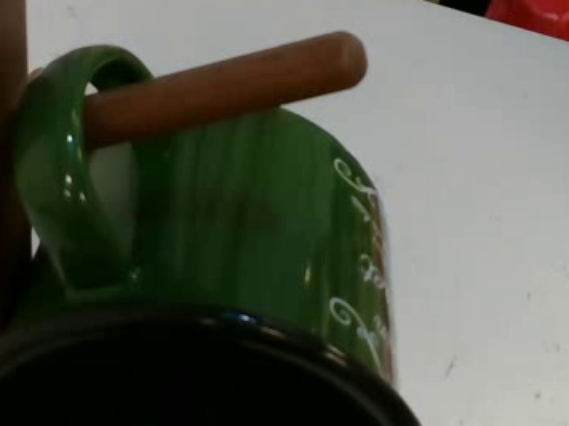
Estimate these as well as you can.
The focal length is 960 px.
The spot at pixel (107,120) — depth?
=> 161 mm
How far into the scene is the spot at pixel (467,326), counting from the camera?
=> 510 mm
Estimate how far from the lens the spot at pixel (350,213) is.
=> 187 mm
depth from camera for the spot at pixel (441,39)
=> 684 mm
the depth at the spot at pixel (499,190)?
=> 586 mm
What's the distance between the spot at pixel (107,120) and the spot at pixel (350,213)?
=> 52 mm
